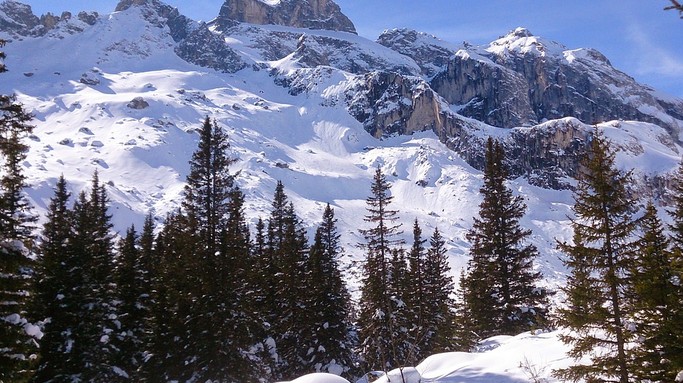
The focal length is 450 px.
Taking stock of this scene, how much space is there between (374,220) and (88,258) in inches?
615

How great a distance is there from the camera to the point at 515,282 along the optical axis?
26.2m

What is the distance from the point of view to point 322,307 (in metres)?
29.4

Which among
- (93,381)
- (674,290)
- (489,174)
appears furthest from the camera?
(489,174)

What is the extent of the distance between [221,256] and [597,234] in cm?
1871

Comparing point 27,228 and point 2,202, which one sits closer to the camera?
point 2,202

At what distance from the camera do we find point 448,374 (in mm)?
17844

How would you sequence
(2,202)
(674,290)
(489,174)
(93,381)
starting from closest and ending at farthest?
(674,290) → (2,202) → (93,381) → (489,174)

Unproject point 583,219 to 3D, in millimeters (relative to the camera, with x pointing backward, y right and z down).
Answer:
(-11064, 6212, 715)

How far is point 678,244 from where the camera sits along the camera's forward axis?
11.3 meters

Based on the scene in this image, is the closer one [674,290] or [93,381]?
[674,290]

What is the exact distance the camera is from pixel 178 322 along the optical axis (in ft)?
78.3

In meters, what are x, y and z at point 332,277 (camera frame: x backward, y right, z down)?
(-31.15, -0.51, 5.86)

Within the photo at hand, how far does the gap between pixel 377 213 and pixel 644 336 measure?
2019 centimetres

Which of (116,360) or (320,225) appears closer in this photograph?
(116,360)

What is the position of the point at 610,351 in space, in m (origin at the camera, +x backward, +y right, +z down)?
(-9.99, 6.26, 3.72)

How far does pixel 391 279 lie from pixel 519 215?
12.9 meters

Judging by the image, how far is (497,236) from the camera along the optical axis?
26874 millimetres

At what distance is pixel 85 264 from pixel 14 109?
15196 mm

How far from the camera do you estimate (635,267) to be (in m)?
9.77

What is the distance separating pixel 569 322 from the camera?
33.5ft

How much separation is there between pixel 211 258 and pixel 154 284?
224 inches

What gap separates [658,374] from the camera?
29.6 ft
